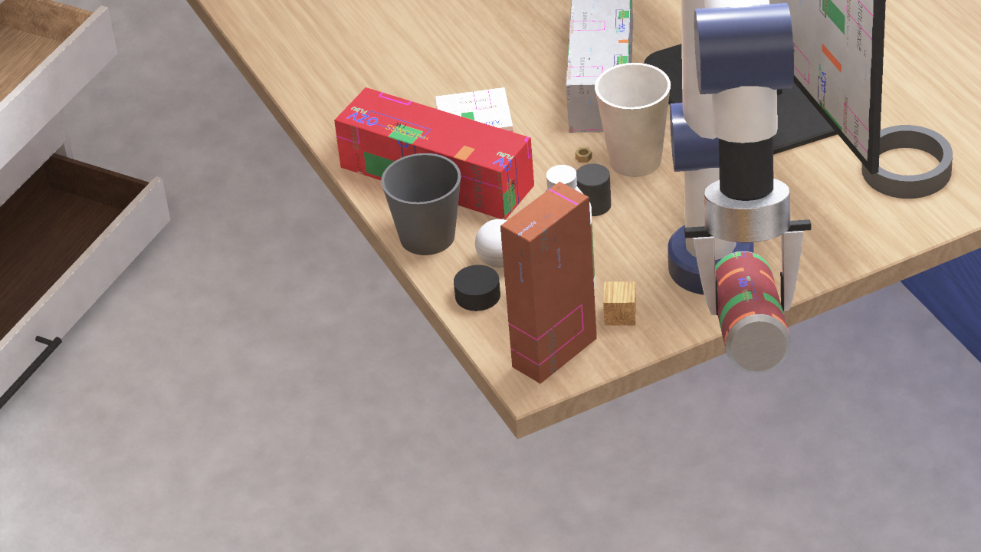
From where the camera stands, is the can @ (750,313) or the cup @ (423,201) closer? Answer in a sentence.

Between the cup @ (423,201) and the can @ (750,313), the nearer to the camera turns out to be the can.

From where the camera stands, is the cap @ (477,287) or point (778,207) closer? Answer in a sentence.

Between point (778,207) and the cap @ (477,287), the nearer to the camera turns out to be point (778,207).

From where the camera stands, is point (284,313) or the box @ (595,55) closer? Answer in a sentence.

Between the box @ (595,55) and point (284,313), the nearer to the camera turns out to be the box @ (595,55).

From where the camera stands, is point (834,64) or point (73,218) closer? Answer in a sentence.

Between point (73,218) and point (834,64), the nearer to the camera turns out to be point (834,64).

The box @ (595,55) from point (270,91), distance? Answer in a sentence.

The actual distance between the box @ (595,55) and point (270,91) is close to 1.3 feet.

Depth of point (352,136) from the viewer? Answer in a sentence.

Point (352,136) lies at roughly 9.2 feet from the camera.

